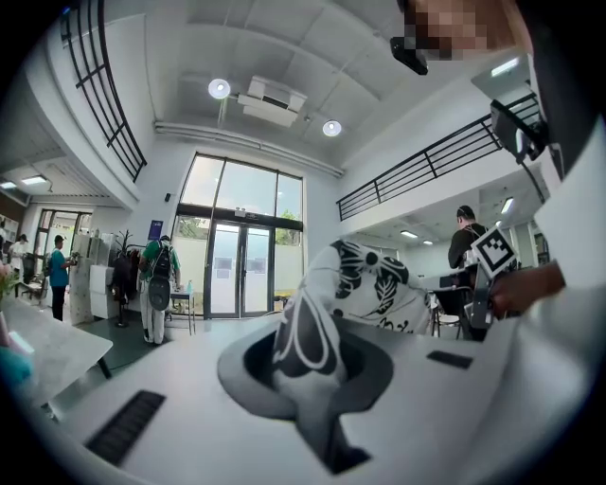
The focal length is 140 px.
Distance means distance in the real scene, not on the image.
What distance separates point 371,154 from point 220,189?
14.844 ft

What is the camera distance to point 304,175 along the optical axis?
4560 millimetres

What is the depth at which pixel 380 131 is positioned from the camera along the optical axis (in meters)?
3.202

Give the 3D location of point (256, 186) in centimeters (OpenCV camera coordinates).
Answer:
(-132.2, -167.2, 395.7)

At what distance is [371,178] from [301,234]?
266.6cm

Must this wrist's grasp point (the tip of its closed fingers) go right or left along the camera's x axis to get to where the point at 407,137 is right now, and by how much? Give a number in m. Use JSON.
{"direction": "right", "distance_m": 2.691}

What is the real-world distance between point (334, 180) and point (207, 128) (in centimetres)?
446.3

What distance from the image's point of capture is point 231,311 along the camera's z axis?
3.012m

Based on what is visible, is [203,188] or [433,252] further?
[433,252]

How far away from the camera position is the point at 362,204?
3.987 meters

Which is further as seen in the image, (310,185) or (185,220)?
(310,185)

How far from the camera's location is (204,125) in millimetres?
2968

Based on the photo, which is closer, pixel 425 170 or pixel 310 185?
pixel 425 170

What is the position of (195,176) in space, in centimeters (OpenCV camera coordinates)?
(-284.1, -178.5, 314.3)

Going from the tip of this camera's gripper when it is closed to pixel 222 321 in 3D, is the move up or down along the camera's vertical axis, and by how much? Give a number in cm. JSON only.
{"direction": "down", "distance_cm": 170.1}

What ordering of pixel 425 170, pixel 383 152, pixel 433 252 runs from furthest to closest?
1. pixel 433 252
2. pixel 383 152
3. pixel 425 170

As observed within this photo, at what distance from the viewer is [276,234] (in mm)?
3968

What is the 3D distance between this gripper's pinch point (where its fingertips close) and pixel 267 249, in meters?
3.747

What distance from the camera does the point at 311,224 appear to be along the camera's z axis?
4234 millimetres

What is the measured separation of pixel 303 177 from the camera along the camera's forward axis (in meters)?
4.590

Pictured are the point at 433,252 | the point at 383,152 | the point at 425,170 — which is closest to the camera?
the point at 425,170

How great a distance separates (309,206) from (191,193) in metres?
3.306

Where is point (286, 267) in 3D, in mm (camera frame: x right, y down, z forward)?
(-402, 689, 3893)

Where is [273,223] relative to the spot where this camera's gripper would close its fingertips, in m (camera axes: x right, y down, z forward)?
(-0.783, -0.601, 3.809)

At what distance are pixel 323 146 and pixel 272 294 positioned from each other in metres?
5.409

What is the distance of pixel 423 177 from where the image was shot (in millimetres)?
2408

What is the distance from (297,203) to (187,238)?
3.281 metres
